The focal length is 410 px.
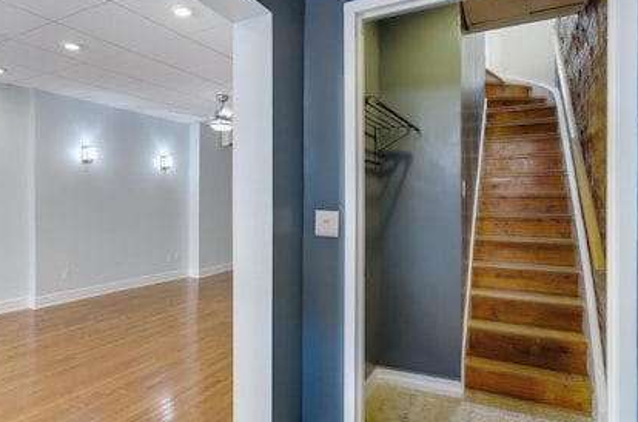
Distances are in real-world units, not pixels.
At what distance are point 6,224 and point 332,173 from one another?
4.35 m

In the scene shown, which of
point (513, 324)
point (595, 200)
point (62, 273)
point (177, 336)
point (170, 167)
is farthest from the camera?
point (170, 167)

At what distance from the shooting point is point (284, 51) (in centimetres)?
172

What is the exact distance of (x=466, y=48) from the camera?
3.09m

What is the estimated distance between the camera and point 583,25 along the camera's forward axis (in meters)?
2.80

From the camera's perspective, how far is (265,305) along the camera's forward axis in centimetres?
167

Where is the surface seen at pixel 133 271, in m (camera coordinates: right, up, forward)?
(-2.65, -0.86, 5.75)

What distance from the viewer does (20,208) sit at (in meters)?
4.50

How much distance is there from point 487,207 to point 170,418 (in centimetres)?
300

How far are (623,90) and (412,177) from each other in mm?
1561

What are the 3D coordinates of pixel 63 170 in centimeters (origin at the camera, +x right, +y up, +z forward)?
(-306, 49, 480)

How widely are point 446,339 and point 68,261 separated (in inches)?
175

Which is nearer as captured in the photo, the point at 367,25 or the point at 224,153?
the point at 367,25

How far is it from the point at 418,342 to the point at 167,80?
3.38 meters

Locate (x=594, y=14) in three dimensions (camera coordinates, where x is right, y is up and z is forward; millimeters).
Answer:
(1490, 1071, 2309)

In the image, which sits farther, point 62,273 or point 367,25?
point 62,273

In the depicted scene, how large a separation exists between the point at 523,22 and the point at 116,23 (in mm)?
2764

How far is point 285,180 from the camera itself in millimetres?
1746

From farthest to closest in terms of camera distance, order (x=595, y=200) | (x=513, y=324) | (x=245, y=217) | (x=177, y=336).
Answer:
(x=177, y=336)
(x=513, y=324)
(x=595, y=200)
(x=245, y=217)

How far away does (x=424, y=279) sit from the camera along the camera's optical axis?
9.24 feet

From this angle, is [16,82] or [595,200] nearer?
[595,200]

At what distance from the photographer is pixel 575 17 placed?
10.7 feet

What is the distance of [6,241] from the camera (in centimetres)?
439
